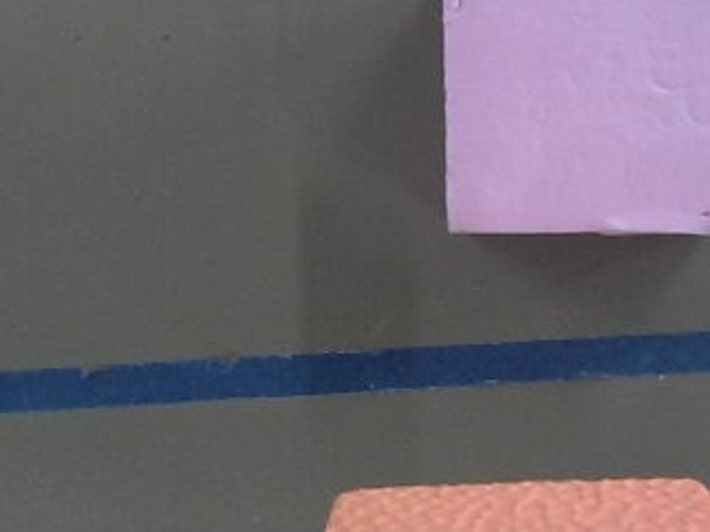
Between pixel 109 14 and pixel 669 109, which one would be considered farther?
pixel 109 14

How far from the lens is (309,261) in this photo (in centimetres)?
24.4

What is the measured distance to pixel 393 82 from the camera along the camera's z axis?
9.44 inches

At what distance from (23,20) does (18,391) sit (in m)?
0.087

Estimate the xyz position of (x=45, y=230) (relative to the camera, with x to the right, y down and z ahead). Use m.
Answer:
(-0.072, -0.009, 0.250)

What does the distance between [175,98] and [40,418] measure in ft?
0.267

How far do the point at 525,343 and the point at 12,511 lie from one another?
127mm

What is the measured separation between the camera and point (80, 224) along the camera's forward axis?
0.249 metres

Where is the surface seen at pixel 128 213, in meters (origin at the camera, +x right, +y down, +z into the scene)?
(-0.053, -0.013, 0.248)

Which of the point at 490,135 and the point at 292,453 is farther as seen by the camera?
the point at 292,453

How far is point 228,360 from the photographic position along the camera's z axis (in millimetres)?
247

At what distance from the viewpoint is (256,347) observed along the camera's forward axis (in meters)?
0.246

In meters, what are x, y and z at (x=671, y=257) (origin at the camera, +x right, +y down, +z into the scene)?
(0.074, -0.002, 0.236)

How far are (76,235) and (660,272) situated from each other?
13.8 centimetres

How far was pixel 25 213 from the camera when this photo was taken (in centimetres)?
25.0

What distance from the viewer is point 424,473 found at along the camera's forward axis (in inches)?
9.61

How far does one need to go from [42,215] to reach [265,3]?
7.2 centimetres

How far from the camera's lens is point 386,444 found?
0.802 ft

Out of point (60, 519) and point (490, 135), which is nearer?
point (490, 135)

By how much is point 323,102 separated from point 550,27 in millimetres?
77

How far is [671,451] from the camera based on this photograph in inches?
9.37
